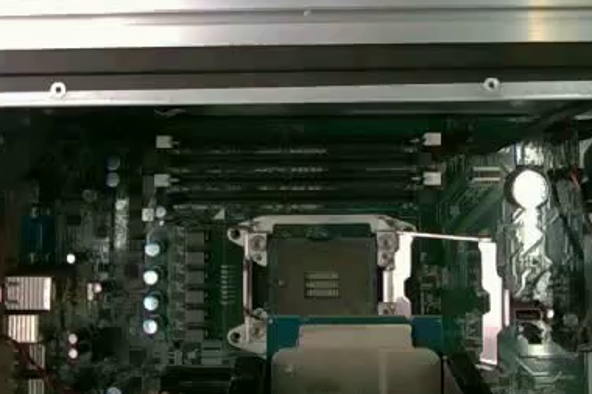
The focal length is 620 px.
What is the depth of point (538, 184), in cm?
33.5
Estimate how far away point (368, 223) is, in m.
0.337
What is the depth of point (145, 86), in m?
0.196
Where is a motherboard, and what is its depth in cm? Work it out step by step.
Location: (144, 274)
Edges: (3, 281), (581, 273)
Size in the image = sqrt((581 - 3)**2 + (281 - 273)**2) = 578 px
Real size ~ 30.5 cm
Distance = focal length * real size / size in the image = 620 * 30.5 / 578 = 32.7 cm
